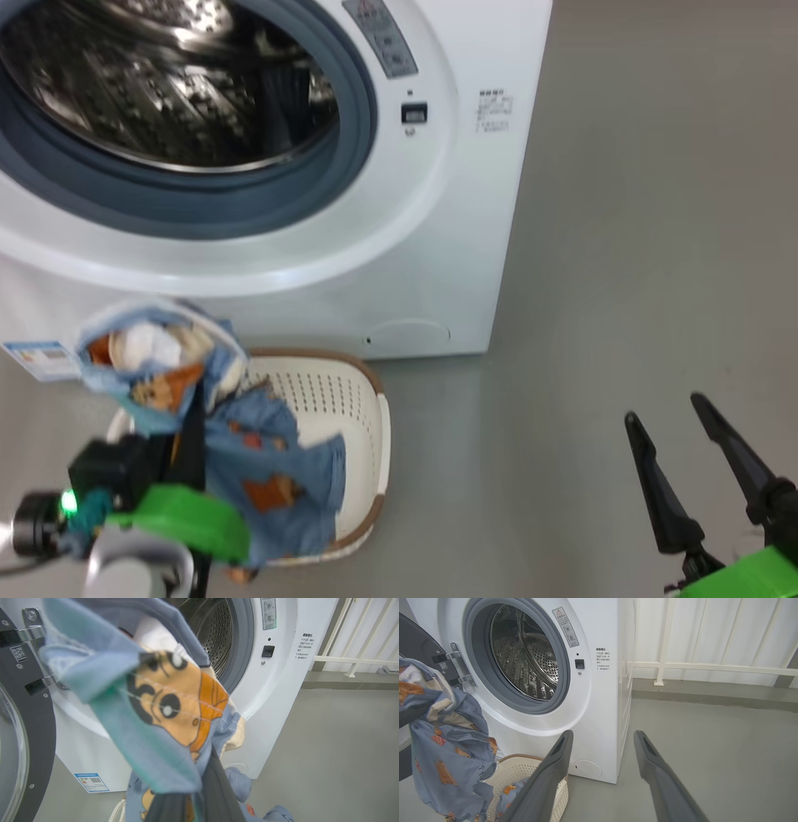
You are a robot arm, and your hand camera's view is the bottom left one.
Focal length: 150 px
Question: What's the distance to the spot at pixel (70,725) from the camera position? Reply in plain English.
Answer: From the viewpoint of this photo, the spot at pixel (70,725) is 30.9 centimetres away.

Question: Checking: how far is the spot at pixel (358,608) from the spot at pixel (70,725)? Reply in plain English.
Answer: Measured in 3D, the distance from the spot at pixel (358,608) to the spot at pixel (70,725) is 173.5 centimetres.

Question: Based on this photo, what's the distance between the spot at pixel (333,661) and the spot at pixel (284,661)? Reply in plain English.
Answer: The distance of the spot at pixel (333,661) from the spot at pixel (284,661) is about 135.8 centimetres.

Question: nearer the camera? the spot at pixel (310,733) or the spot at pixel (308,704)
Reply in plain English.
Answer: In this photo, of the spot at pixel (310,733) and the spot at pixel (308,704), the one closer to the camera is the spot at pixel (310,733).

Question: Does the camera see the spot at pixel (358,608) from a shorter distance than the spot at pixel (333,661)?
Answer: yes

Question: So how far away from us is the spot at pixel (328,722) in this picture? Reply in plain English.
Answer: Looking through the camera, the spot at pixel (328,722) is about 85.1 centimetres away.

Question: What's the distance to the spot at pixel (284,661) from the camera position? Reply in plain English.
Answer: The estimated depth of the spot at pixel (284,661) from the camera is 29.3 centimetres.

